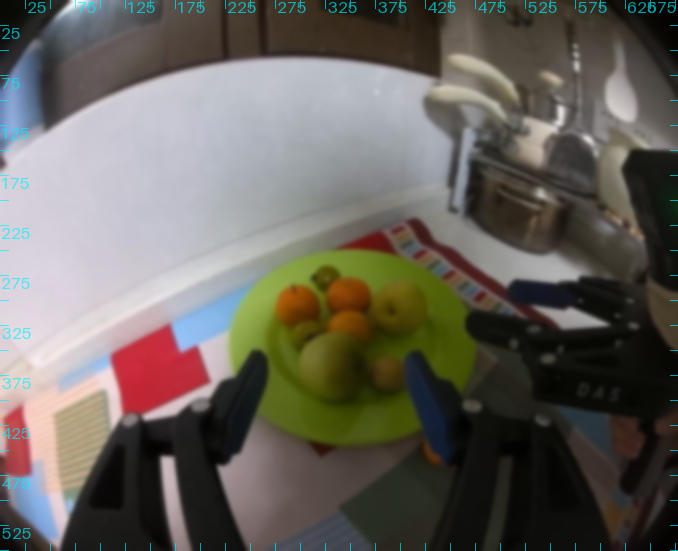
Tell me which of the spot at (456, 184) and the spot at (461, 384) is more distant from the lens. The spot at (456, 184).
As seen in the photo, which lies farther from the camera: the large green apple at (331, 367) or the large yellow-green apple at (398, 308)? The large yellow-green apple.
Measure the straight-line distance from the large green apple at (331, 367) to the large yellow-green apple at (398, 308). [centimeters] Approximately 8 cm.
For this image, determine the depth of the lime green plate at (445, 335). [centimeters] Approximately 22 cm.
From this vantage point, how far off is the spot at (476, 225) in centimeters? Approximately 42 cm.
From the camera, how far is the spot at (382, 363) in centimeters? Approximately 19 cm.
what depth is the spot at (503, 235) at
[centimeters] Approximately 36 cm.
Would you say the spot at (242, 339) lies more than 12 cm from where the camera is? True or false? True.
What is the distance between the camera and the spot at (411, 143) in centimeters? Approximately 33 cm.
